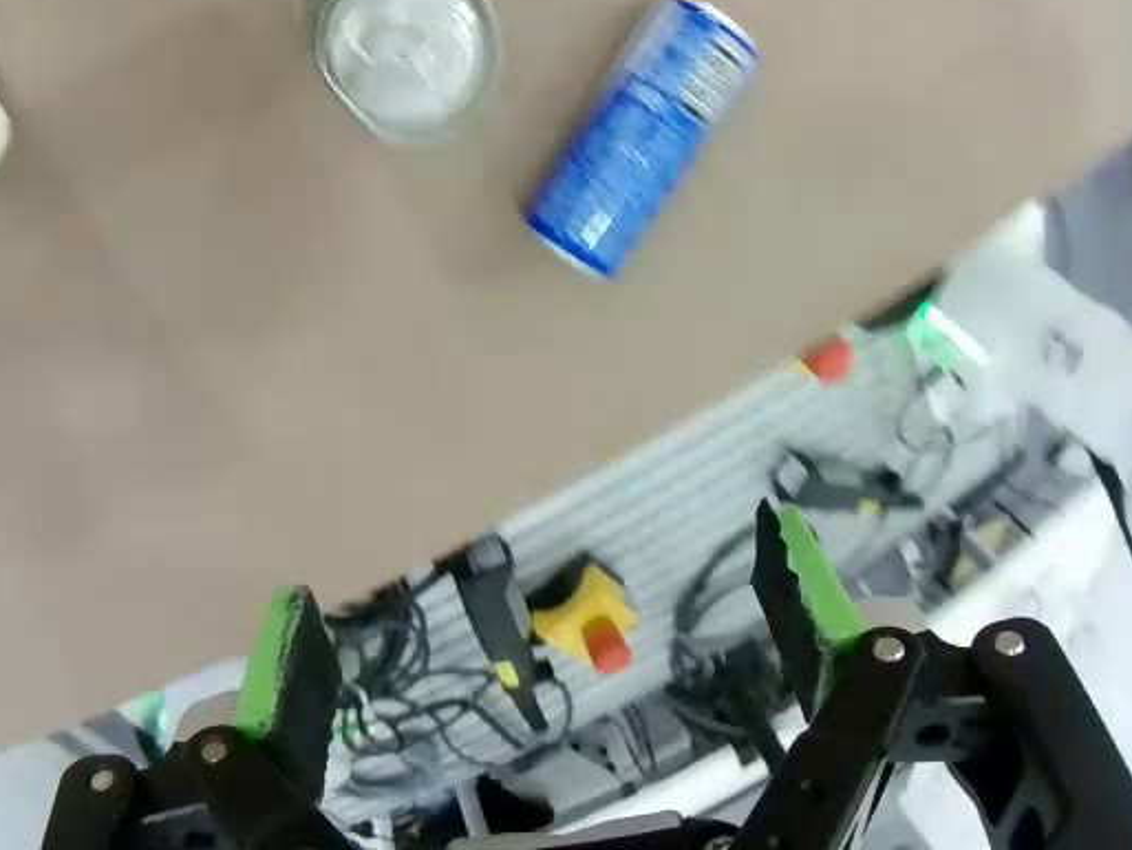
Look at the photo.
How much is the width of the blue can?
[a] 30 mm [b] 9 mm [c] 17 mm [d] 55 mm
d
